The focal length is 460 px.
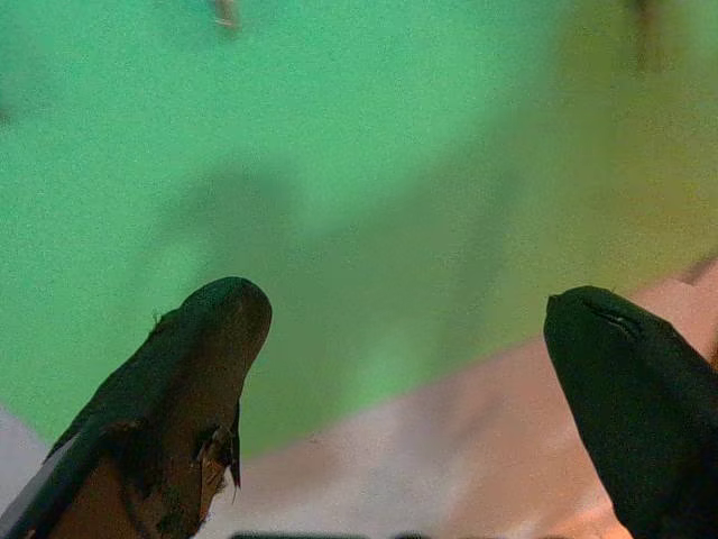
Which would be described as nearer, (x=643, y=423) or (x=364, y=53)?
(x=643, y=423)

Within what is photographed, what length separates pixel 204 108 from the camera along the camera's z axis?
226 mm

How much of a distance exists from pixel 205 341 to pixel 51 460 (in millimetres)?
25

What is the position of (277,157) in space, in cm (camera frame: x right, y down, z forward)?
(-4.7, -6.1, 25.1)

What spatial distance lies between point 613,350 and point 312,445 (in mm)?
352

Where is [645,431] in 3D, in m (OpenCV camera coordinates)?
(0.042, 0.024, 0.068)

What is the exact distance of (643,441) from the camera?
0.224 ft

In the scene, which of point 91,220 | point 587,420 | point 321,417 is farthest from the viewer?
point 321,417

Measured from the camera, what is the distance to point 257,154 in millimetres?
247

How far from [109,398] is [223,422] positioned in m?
0.02

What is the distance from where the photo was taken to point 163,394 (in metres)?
0.06

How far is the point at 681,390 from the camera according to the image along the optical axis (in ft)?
0.21

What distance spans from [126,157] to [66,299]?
91 mm

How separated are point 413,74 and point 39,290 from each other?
9.30 inches

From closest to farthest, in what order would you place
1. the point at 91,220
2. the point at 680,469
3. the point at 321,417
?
the point at 680,469 → the point at 91,220 → the point at 321,417

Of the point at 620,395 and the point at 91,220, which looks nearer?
the point at 620,395

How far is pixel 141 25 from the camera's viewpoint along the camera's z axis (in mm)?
200

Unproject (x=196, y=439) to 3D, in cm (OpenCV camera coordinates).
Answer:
(-2.5, 2.6, 6.9)

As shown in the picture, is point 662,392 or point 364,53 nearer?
point 662,392

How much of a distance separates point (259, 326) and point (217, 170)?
0.546 ft

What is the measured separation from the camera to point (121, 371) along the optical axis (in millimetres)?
68

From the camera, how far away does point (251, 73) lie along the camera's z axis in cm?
22.5

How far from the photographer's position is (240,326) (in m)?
0.09
